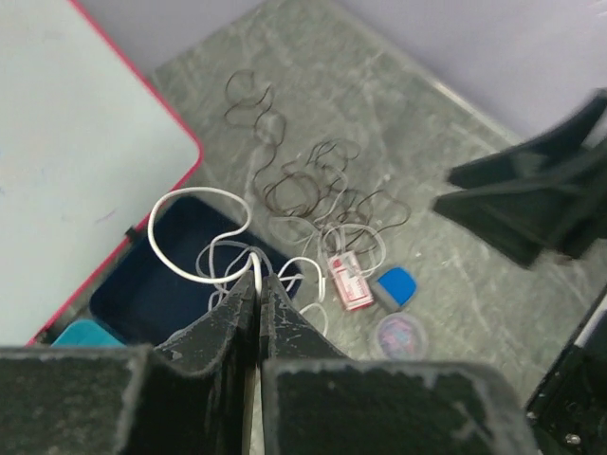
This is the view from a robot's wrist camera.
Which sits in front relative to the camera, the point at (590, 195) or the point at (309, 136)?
point at (590, 195)
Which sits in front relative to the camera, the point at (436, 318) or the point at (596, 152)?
point at (596, 152)
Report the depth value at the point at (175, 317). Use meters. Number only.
0.495
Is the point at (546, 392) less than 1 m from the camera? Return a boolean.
True
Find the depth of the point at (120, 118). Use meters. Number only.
0.475
